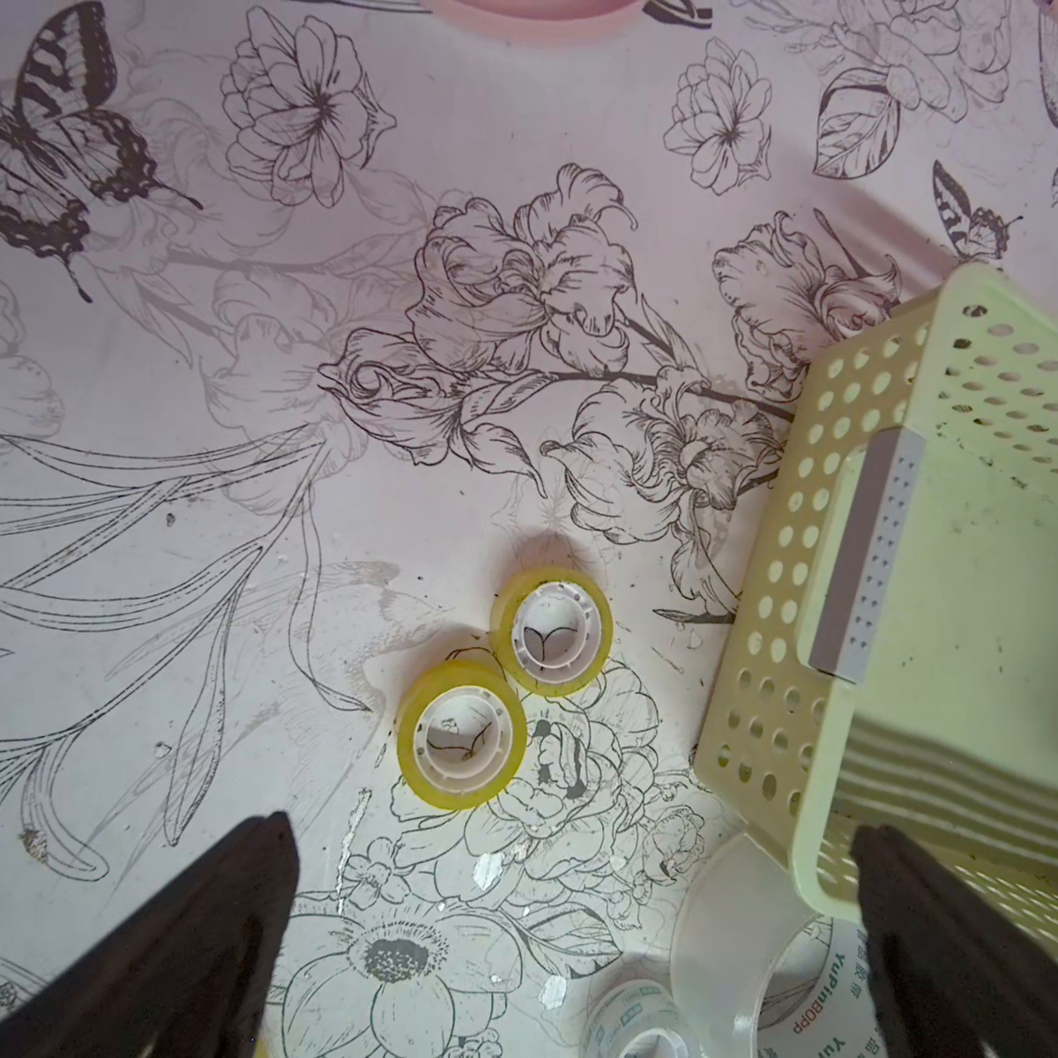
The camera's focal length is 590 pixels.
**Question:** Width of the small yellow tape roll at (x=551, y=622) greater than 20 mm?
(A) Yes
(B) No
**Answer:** (A)

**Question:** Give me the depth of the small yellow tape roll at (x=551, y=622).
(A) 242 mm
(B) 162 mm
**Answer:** (A)

